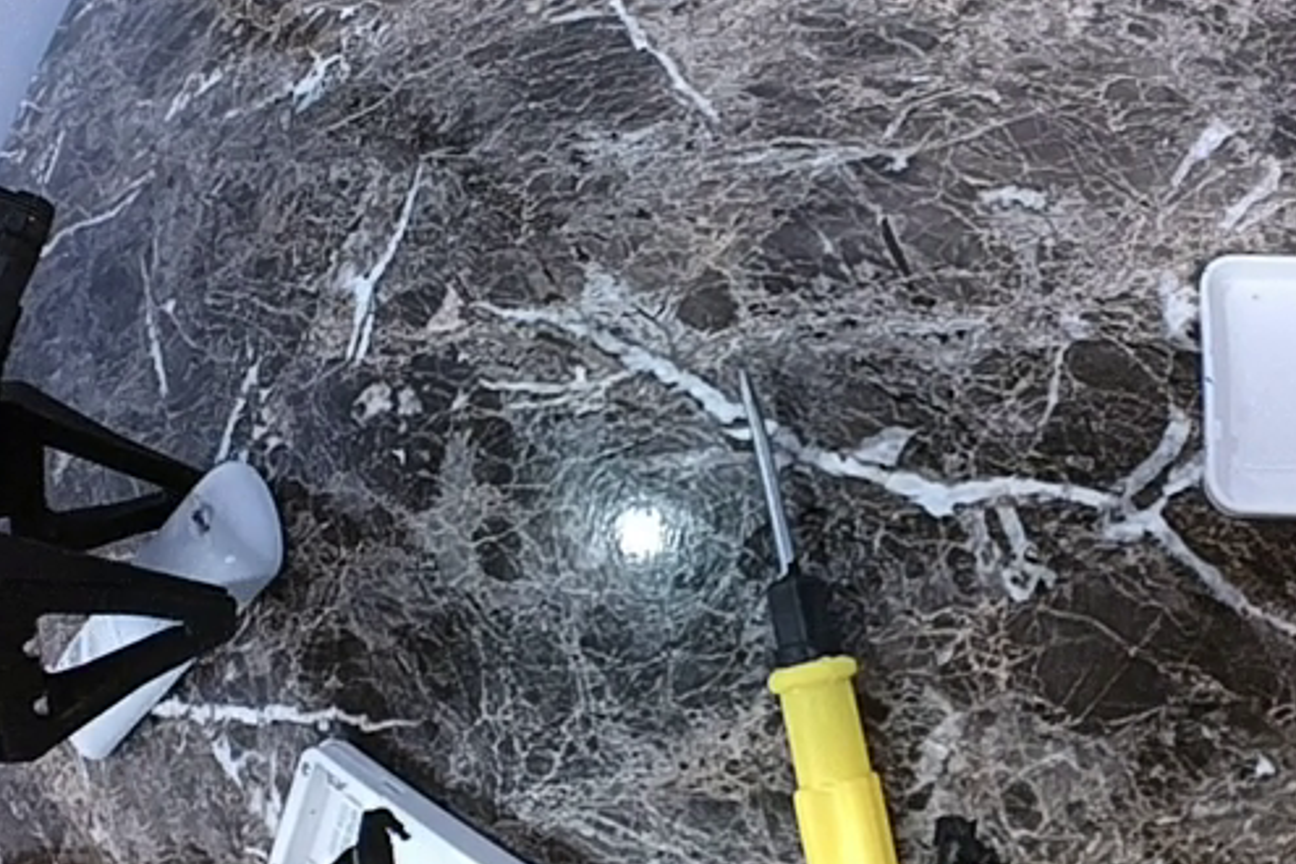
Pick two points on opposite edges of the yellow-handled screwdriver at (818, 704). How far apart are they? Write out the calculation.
Physical size ≈ 1.6 cm
Edge pixels: (781, 712), (858, 696)
Size in pixels = √((858 − 781)² + (712 − 696)²) = 79 px
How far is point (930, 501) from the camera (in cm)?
18.9
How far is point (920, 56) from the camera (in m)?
0.215
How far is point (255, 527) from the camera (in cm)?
26.5
